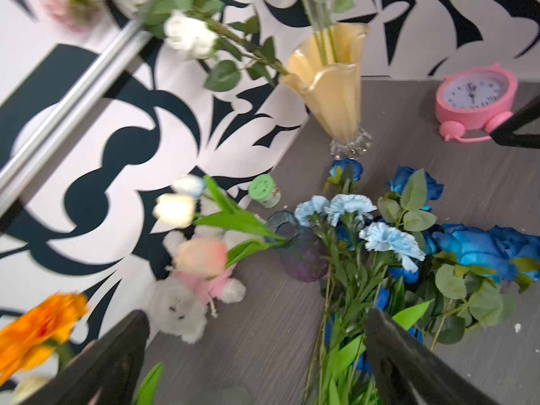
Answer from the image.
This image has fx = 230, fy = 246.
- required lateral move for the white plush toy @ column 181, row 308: Left
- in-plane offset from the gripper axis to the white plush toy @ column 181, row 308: Left: 14.3 cm / down: 31.0 cm
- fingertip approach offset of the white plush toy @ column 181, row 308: 24.8 cm
